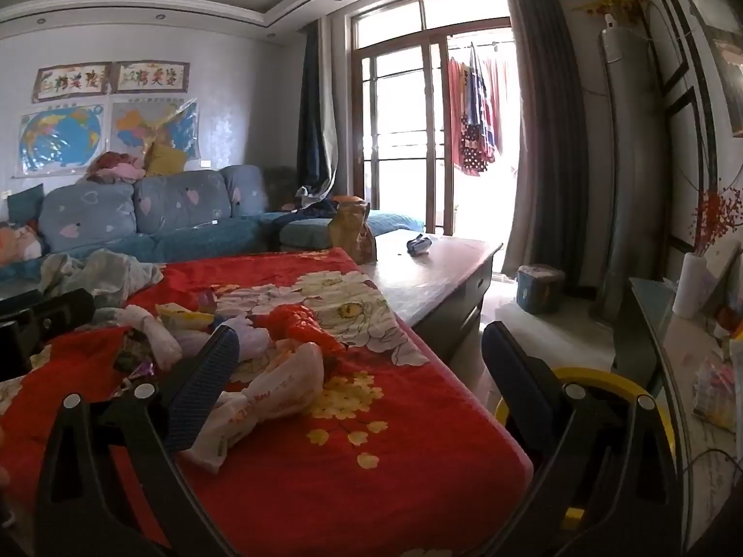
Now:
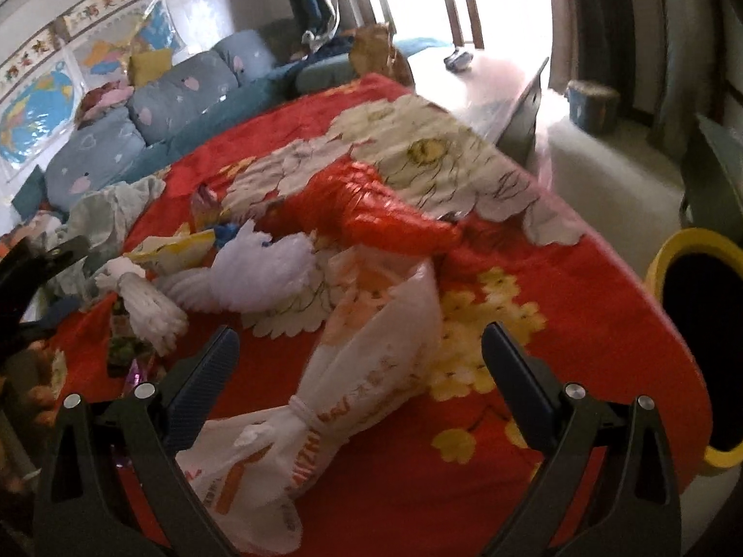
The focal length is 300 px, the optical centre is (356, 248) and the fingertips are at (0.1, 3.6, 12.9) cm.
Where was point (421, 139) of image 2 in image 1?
[349, 302]
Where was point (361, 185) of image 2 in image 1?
[302, 317]
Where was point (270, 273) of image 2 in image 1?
[247, 338]
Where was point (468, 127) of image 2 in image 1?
[383, 300]
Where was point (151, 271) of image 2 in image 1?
[166, 323]
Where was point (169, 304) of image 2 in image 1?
[177, 343]
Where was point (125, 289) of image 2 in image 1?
[148, 325]
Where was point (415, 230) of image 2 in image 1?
[319, 339]
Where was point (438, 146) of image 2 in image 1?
[358, 308]
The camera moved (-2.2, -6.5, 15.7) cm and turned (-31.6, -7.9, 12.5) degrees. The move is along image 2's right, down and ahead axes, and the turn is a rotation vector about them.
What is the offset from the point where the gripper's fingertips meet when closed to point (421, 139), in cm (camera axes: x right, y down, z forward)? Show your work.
Same point in image 1: (349, 302)
Lens distortion: too large to triangulate
Depth ≈ 29.0 cm
Right of the camera ≈ 6.7 cm
Down from the camera ≈ -11.3 cm
Offset = (right, down, depth) - fingertips = (6.7, -11.3, 29.0) - (0.1, 3.6, 12.9) = (6.6, -14.9, 16.1) cm
Would the fingertips close on that exact spot? no
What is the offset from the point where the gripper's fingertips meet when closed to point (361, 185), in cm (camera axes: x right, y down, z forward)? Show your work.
Same point in image 1: (302, 317)
Lens distortion: too large to triangulate
Depth ≈ 20.0 cm
Right of the camera = (x - centre x) · depth / focal length = (361 - 356) · 20.0 / 300 = 0.3 cm
Down from the camera = (y - centre y) · depth / focal length = (185 - 248) · 20.0 / 300 = -4.2 cm
Offset = (right, down, depth) - fingertips = (0.3, -4.2, 20.0) - (0.1, 3.6, 12.9) = (0.2, -7.8, 7.1) cm
Would the fingertips close on that exact spot? no
